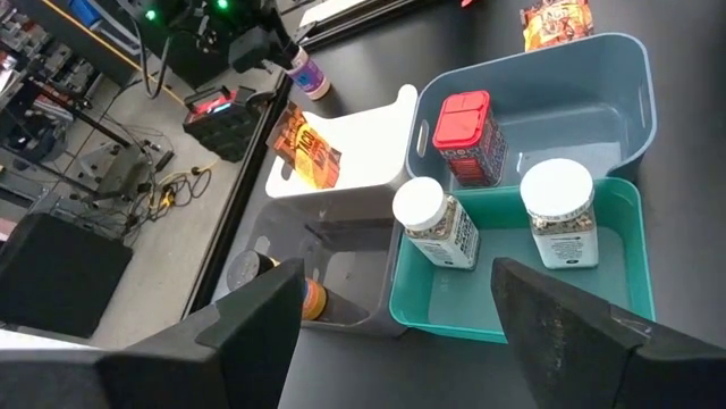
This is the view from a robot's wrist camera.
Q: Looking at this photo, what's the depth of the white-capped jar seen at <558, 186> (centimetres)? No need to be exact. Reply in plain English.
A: The estimated depth of the white-capped jar seen at <558, 186> from the camera is 25 cm.
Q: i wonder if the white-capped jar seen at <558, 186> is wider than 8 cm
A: No
